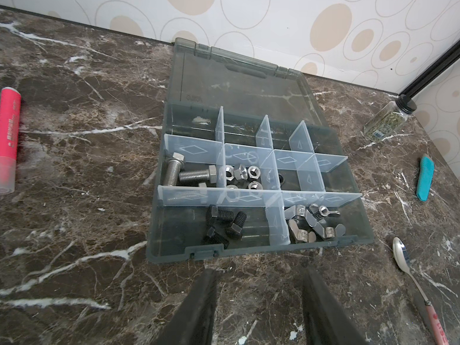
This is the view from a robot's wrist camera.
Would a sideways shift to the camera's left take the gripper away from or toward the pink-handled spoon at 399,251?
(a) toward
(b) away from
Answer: b
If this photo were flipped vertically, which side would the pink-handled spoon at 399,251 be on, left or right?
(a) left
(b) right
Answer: b
